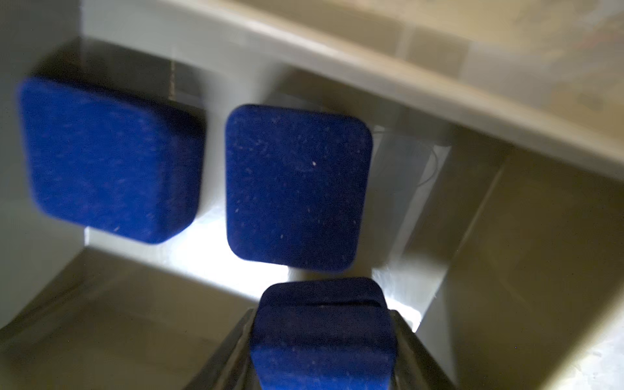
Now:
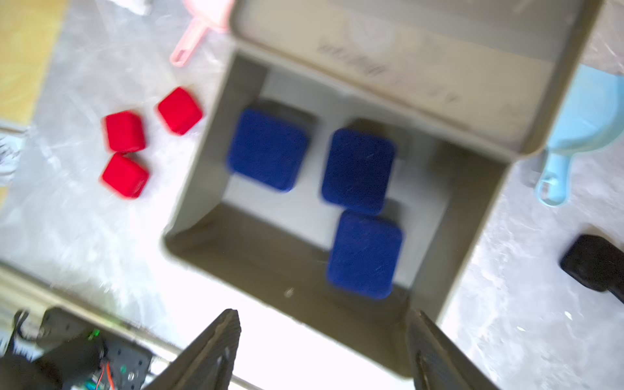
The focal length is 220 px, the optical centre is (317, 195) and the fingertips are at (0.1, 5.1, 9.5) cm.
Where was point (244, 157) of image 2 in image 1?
[61, 186]
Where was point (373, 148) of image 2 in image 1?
[322, 143]
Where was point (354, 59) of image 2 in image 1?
out of view
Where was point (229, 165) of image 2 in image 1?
[40, 203]
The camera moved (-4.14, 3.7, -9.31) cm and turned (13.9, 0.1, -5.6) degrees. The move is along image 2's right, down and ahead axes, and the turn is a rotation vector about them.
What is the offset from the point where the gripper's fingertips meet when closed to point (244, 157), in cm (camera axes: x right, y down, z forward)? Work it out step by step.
Same point in image 1: (61, 186)
Lens distortion: small
Corrected for the turn = (61, 186) rotated by (-13.9, -0.1, 5.6) degrees = (58, 214)
Parallax in x = 58 − 244 = -186 px
Pixels from centre = 58 − 317 = -259 px
Depth = (focal length × move right − pixels from centre × move ahead) / parallax = (220 × (-4.14) − (-259) × (-9.31)) / (-186) = (-910.8 − 2411.29) / (-186) = -3322.09 / (-186) = 17.9 cm
Right of the camera ≈ -5.9 cm
Down from the camera ≈ -2.9 cm
From the fingertips = (right, down, depth) − fingertips = (-5.9, -2.9, 17.9) − (0.1, 5.1, 9.5) = (-6.0, -8.0, 8.4) cm
Between the fingers? no
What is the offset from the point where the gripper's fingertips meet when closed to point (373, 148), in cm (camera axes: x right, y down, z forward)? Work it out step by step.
Same point in image 1: (322, 143)
Lens distortion: small
Corrected for the turn = (322, 143) rotated by (-13.9, -0.1, 5.6) degrees = (324, 198)
Parallax in y = 198 − 148 = 50 px
Pixels from centre = 198 − 195 = 3 px
Depth = (focal length × move down − pixels from centre × move ahead) / parallax = (220 × 3.7 − 3 × (-9.31)) / 50 = (814 − (-27.93)) / 50 = 841.93 / 50 = 16.8 cm
Right of the camera ≈ 4.3 cm
Down from the camera ≈ -3.4 cm
From the fingertips = (right, down, depth) − fingertips = (4.3, -3.4, 16.8) − (0.1, 5.1, 9.5) = (4.2, -8.5, 7.3) cm
Between the fingers? no
